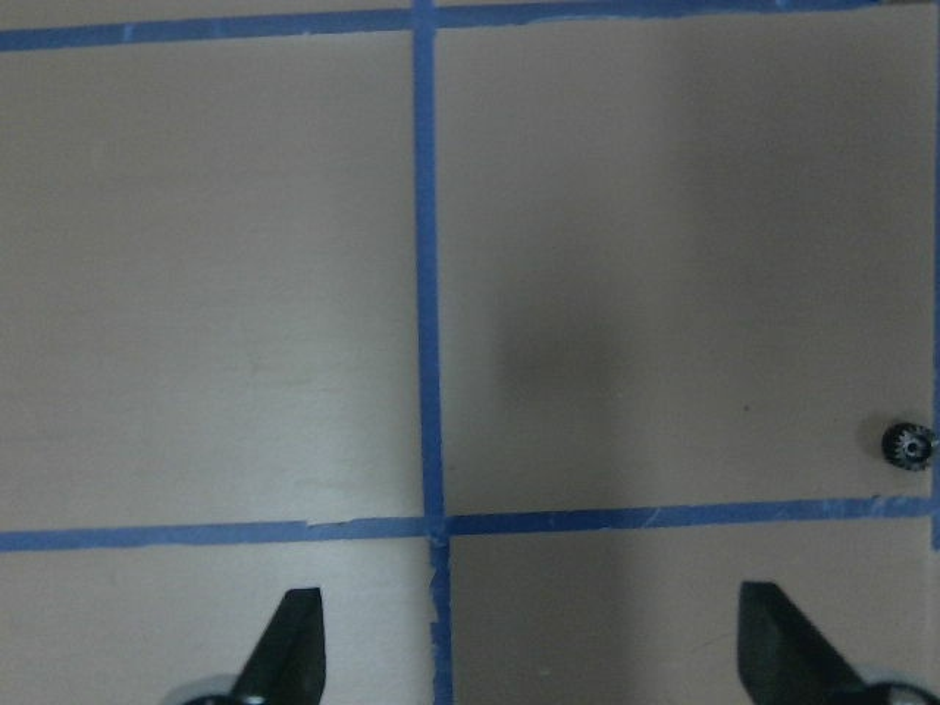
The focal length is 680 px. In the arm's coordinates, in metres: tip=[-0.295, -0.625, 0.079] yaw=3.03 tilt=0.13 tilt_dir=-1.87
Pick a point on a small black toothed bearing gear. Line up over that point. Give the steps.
Small black toothed bearing gear: pixel (908, 444)
Going straight down, the gripper lands at: (496, 485)
Offset right in the image ≈ 0.187 m
Offset up in the image ≈ 0.015 m
Image right, in the arm's axes = (cos(yaw), sin(yaw)) = (cos(3.03), sin(3.03)) = (-0.994, 0.111)
Image up, in the arm's axes = (-sin(yaw), cos(yaw)) = (-0.111, -0.994)
Move = offset right * image right + offset up * image up = 0.187 * (-0.994, 0.111) + 0.015 * (-0.111, -0.994) = (-0.188, 0.006) m
New position = tip + move = (-0.295, -0.625) + (-0.188, 0.006) = (-0.483, -0.619) m
Length of the move = sqrt((-0.188)^2 + 0.006^2) = 0.188 m
Lined up before the move (within 0.02 m)? 0.188 >= 0.02, so no
